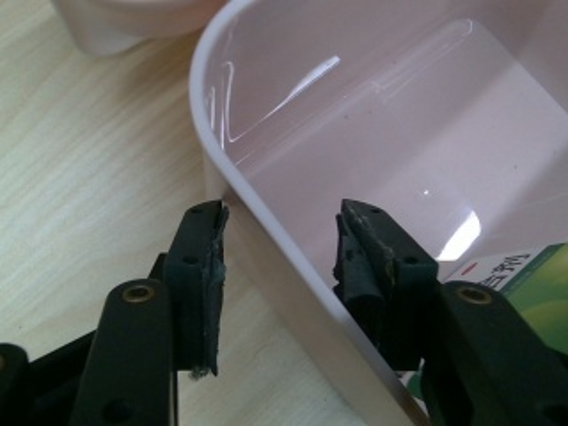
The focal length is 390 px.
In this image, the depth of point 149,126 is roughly 0.198 m.
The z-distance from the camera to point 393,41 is 0.228 m.
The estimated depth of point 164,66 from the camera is 0.206 m.
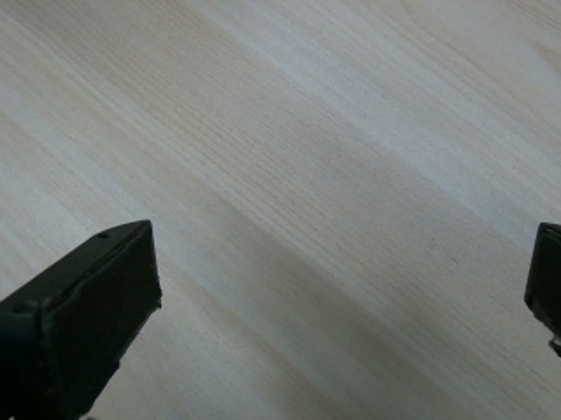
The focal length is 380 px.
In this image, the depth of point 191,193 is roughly 0.144 m.
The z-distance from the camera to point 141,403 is 0.132 m.
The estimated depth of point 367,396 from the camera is 0.124 m.
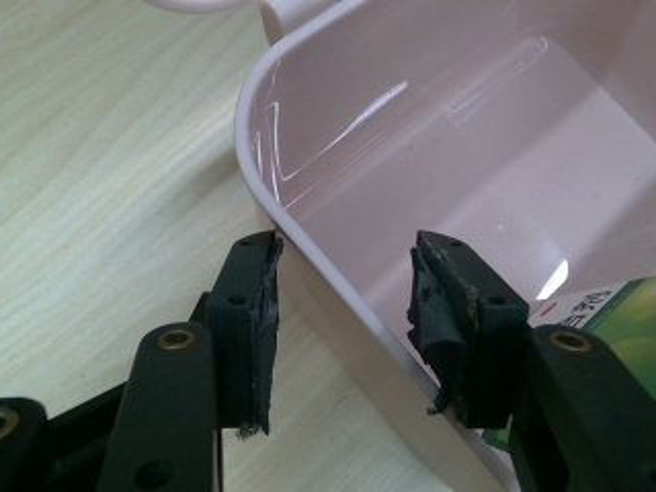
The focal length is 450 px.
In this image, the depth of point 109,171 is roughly 0.210 m.
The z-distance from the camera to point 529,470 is 0.070 m.
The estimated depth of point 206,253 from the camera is 0.207 m.
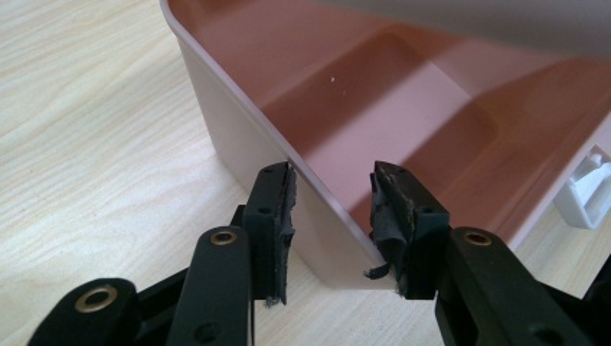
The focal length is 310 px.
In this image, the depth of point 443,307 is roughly 0.072 m.
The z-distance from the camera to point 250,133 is 0.109 m.
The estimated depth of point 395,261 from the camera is 0.080 m.
